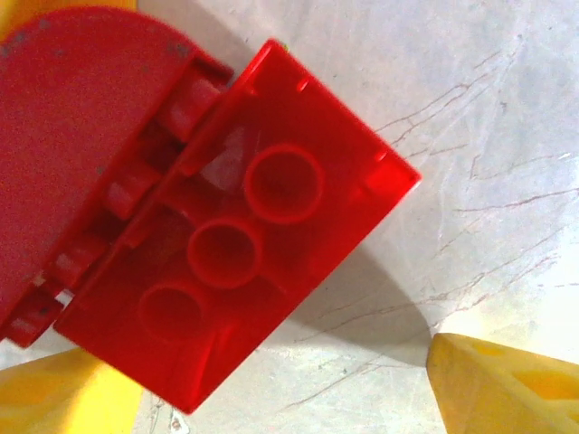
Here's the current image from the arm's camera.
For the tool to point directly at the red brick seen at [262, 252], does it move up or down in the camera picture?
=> Up
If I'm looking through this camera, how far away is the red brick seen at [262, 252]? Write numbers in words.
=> Six centimetres
